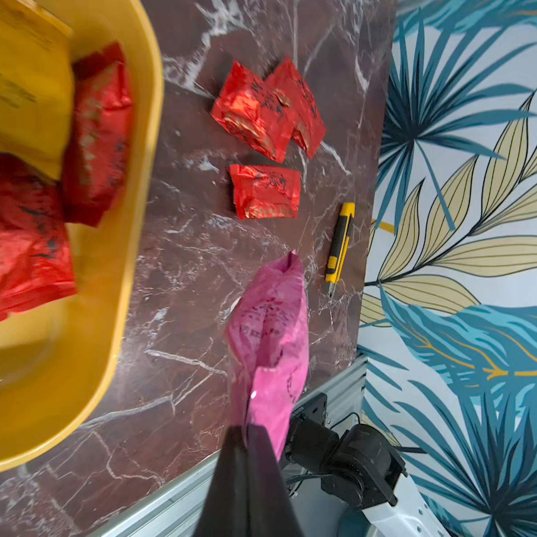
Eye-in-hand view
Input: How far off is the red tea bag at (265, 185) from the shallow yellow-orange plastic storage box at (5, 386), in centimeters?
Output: 27.0 centimeters
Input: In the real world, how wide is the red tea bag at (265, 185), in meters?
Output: 0.052 meters
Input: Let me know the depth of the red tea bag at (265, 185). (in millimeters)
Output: 328 millimeters
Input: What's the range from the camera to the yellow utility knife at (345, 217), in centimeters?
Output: 50.9 centimeters
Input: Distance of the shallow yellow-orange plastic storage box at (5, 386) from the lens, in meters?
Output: 0.185 meters
